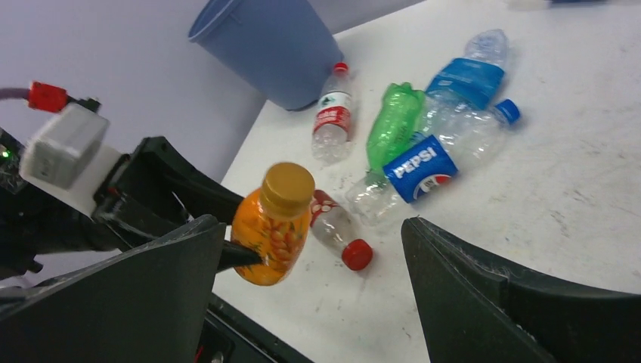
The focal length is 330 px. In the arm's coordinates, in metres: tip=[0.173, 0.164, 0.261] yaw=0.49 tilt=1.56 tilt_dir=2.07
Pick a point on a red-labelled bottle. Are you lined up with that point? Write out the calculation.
Red-labelled bottle: pixel (332, 228)
Where the gripper would land if it went straight down: (490, 335)
Error right in the image ≈ -0.149 m
Error up in the image ≈ 0.156 m
Image right, in the arm's axes = (cos(yaw), sin(yaw)) = (cos(0.49), sin(0.49)) = (0.882, 0.471)
Image up, in the arm's axes = (-sin(yaw), cos(yaw)) = (-0.471, 0.882)
Move = error right · image right + error up · image up = -0.149 · (0.882, 0.471) + 0.156 · (-0.471, 0.882) = (-0.205, 0.067) m
Goal = tip + move = (0.173, 0.164) + (-0.205, 0.067) = (-0.032, 0.231) m
Length of the move = √((-0.205)² + 0.067²) = 0.216 m
Lined up (within 0.02 m)? 0.216 ≥ 0.02, so no
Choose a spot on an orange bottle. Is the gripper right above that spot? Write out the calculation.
Orange bottle: pixel (270, 224)
Where the gripper would land if it went straight down: (490, 335)
Error right in the image ≈ -0.084 m
Error up in the image ≈ 0.055 m
Image right, in the arm's axes = (cos(yaw), sin(yaw)) = (cos(0.49), sin(0.49)) = (0.882, 0.471)
Image up, in the arm's axes = (-sin(yaw), cos(yaw)) = (-0.471, 0.882)
Move = error right · image right + error up · image up = -0.084 · (0.882, 0.471) + 0.055 · (-0.471, 0.882) = (-0.100, 0.009) m
Goal = tip + move = (0.173, 0.164) + (-0.100, 0.009) = (0.073, 0.173) m
Length of the move = √((-0.100)² + 0.009²) = 0.100 m
Lined up (within 0.02 m)? 0.100 ≥ 0.02, so no
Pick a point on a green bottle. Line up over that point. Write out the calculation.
Green bottle: pixel (404, 100)
Where the gripper would land if it went straight down: (490, 335)
Error right in the image ≈ -0.006 m
Error up in the image ≈ 0.312 m
Image right, in the arm's axes = (cos(yaw), sin(yaw)) = (cos(0.49), sin(0.49)) = (0.882, 0.471)
Image up, in the arm's axes = (-sin(yaw), cos(yaw)) = (-0.471, 0.882)
Move = error right · image right + error up · image up = -0.006 · (0.882, 0.471) + 0.312 · (-0.471, 0.882) = (-0.152, 0.272) m
Goal = tip + move = (0.173, 0.164) + (-0.152, 0.272) = (0.021, 0.436) m
Length of the move = √((-0.152)² + 0.272²) = 0.312 m
Lined up before the move (within 0.02 m)? 0.312 ≥ 0.02, so no
